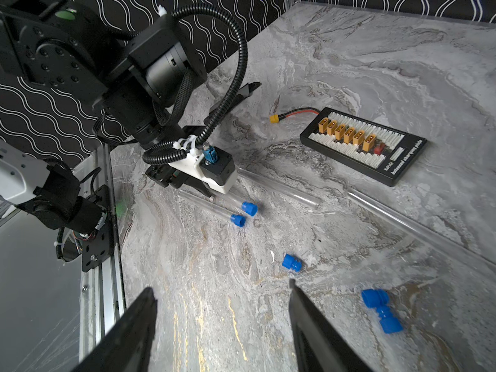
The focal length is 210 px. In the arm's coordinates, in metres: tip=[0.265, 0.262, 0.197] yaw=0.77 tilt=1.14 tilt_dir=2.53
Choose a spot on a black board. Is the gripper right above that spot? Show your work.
Black board: pixel (365, 144)
Going straight down, the gripper lands at: (287, 329)
Error right in the picture: about 0.141 m
Error up in the picture: about 0.195 m
Picture right, in the arm's axes = (cos(yaw), sin(yaw)) = (cos(0.77), sin(0.77)) = (0.718, 0.696)
Picture up, in the arm's axes = (-sin(yaw), cos(yaw)) = (-0.696, 0.718)
Move = error right * picture right + error up * picture up = 0.141 * (0.718, 0.696) + 0.195 * (-0.696, 0.718) = (-0.034, 0.238) m
Goal = tip + move = (0.265, 0.262) + (-0.034, 0.238) = (0.231, 0.500) m
Distance to move = sqrt((-0.034)^2 + 0.238^2) = 0.240 m
Lined up (within 0.02 m)? 0.240 >= 0.02, so no
